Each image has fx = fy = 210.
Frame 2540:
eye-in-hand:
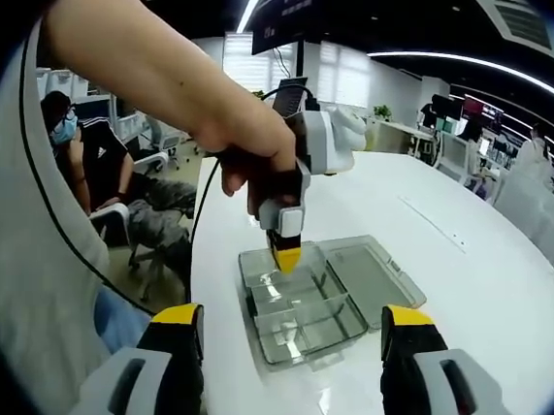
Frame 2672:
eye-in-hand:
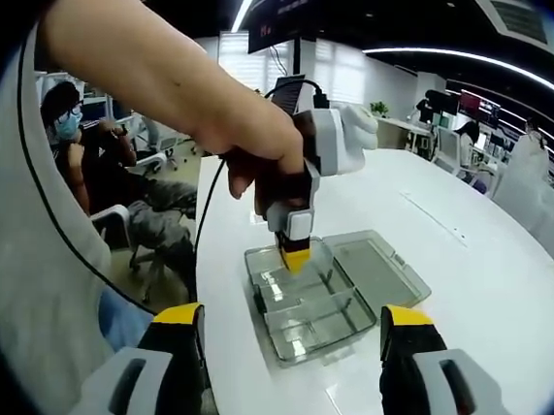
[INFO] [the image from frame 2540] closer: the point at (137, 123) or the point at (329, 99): The point at (137, 123).
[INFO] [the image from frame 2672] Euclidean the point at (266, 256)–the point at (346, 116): 0.21m.
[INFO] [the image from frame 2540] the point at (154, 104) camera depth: 0.12m.
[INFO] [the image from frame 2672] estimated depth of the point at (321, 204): 0.48m.
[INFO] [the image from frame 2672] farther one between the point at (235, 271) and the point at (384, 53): The point at (384, 53).
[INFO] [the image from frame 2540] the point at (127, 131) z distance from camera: 1.79m.
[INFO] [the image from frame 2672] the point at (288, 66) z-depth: 3.49m.
